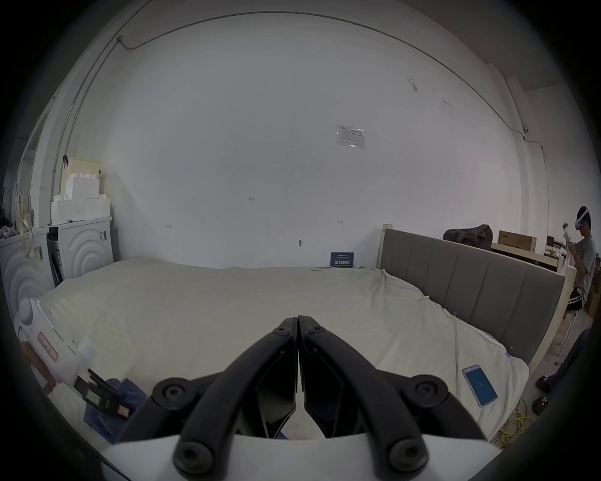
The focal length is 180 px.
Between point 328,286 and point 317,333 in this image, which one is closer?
point 317,333

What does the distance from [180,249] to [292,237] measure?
830mm

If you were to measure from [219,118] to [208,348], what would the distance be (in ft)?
4.442

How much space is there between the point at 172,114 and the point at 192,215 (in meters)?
0.881

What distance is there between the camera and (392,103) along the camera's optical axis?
43.10 inches

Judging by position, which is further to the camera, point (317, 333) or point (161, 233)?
point (161, 233)

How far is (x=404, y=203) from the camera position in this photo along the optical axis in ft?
4.095

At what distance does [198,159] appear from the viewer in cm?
102.4

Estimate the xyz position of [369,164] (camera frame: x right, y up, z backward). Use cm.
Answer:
(50.1, 55.6, -116.6)

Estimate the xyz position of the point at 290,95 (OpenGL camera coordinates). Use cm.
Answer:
(-7.8, 105.8, -101.2)

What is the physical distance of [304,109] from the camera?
1046 mm

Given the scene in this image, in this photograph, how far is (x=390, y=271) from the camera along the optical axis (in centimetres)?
102.7

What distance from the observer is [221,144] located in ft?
3.373

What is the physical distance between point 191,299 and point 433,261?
3.591ft

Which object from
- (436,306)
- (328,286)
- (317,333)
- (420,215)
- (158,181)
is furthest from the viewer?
(420,215)

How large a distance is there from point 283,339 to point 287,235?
111.2 cm

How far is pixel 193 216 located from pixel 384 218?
4.536ft

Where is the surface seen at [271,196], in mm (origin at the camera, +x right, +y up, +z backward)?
(-189, 288, -1131)

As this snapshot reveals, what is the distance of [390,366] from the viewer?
1.187ft

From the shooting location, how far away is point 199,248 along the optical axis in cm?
112.3

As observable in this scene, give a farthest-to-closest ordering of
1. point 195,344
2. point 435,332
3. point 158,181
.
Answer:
point 158,181 → point 435,332 → point 195,344

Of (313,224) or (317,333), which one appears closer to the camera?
(317,333)

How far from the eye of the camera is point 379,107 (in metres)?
1.093
